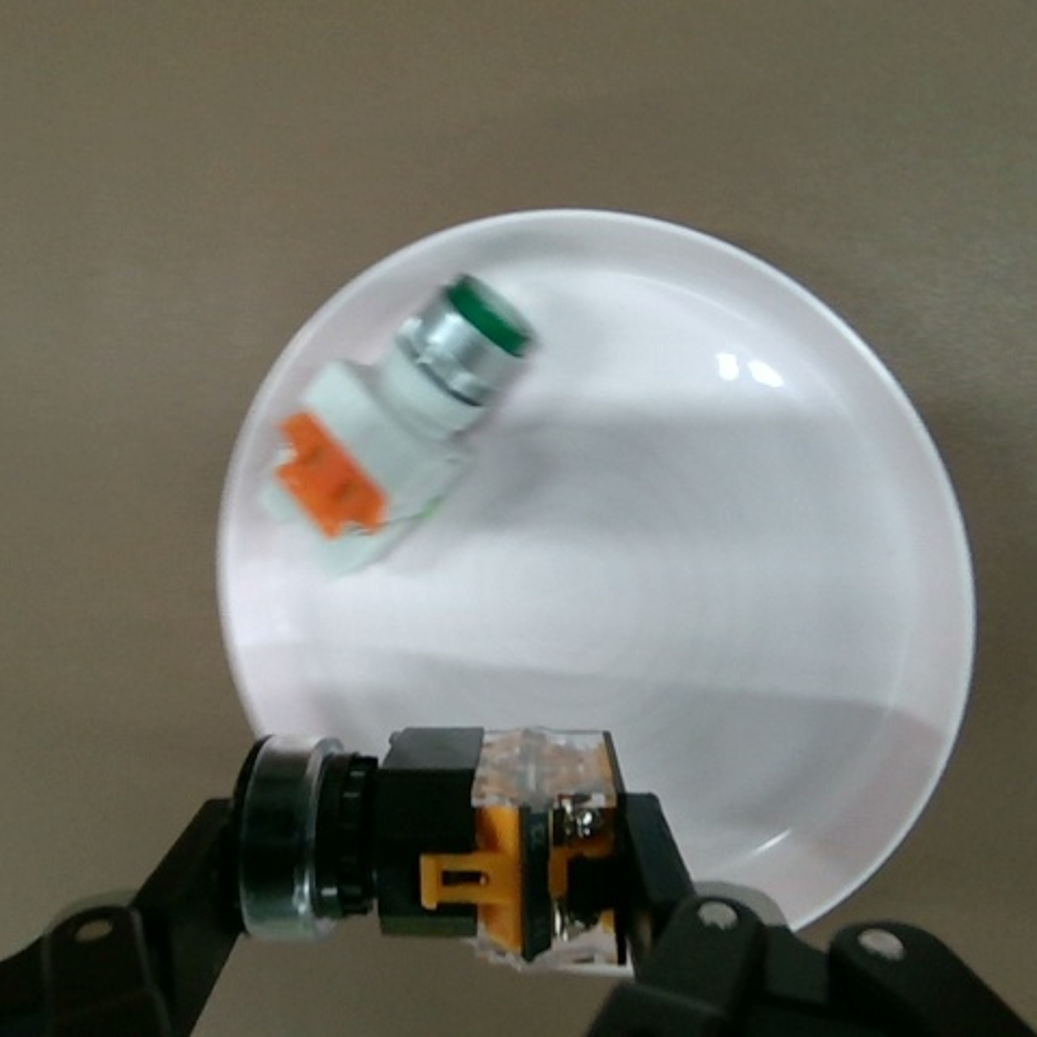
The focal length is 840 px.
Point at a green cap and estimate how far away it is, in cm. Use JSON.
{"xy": [489, 318], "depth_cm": 19.1}
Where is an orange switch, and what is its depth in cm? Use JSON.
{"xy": [439, 863], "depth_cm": 13.3}
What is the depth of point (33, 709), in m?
0.30
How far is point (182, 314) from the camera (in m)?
0.25
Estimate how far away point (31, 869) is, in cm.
31.2
